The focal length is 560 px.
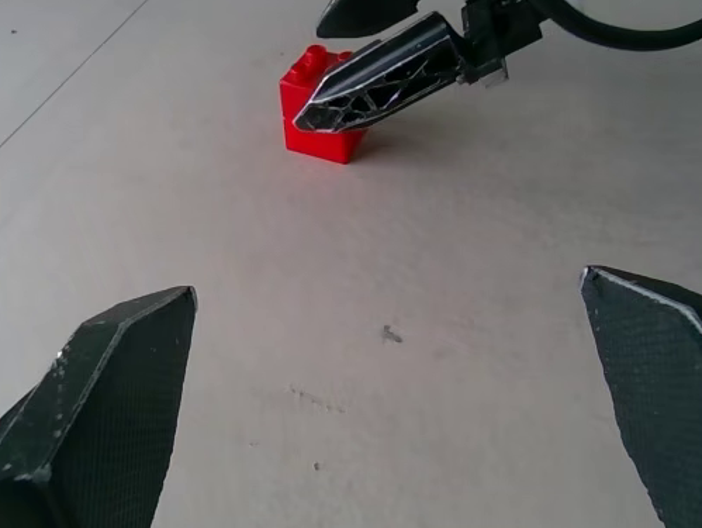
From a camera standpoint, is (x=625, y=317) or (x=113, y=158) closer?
(x=625, y=317)

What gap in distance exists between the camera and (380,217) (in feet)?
0.77

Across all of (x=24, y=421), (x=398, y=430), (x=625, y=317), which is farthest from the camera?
(x=398, y=430)

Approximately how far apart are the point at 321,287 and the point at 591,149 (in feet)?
0.47

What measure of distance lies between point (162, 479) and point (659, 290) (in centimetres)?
8.0

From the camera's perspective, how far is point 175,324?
3.63 inches

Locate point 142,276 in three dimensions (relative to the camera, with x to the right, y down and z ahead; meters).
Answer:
(-0.084, 0.005, 0.221)

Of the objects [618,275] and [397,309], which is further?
[397,309]

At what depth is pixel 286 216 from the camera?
0.782 feet

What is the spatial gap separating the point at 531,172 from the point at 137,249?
17.5cm

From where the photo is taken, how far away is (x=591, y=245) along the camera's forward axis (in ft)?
0.73

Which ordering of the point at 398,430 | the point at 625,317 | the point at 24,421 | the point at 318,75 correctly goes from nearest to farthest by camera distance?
the point at 24,421, the point at 625,317, the point at 398,430, the point at 318,75

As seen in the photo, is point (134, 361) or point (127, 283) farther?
point (127, 283)

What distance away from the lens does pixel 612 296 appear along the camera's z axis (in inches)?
3.69

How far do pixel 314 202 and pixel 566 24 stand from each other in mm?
117

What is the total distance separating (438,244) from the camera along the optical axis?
0.23 metres

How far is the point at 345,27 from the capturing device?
0.26m

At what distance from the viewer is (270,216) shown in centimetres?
23.9

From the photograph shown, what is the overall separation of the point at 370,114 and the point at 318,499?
0.502 feet

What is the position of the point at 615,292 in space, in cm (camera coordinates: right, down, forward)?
(4.4, 0.5, 9.3)

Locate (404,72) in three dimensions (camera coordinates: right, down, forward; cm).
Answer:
(2.1, -7.5, 21.9)

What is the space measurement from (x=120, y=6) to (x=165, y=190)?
0.20 m

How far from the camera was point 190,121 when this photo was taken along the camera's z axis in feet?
0.94
